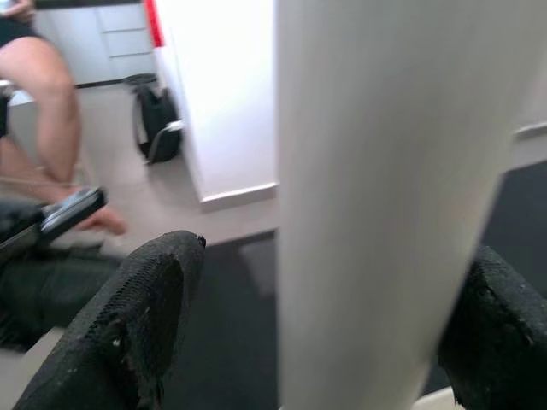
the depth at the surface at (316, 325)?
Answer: About 6.7 cm.
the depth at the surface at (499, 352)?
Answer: About 6.3 cm.
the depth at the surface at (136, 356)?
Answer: About 6.4 cm.
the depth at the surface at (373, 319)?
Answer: About 6.5 cm.
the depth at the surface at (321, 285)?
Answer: About 6.3 cm.
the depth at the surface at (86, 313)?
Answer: About 6.2 cm.
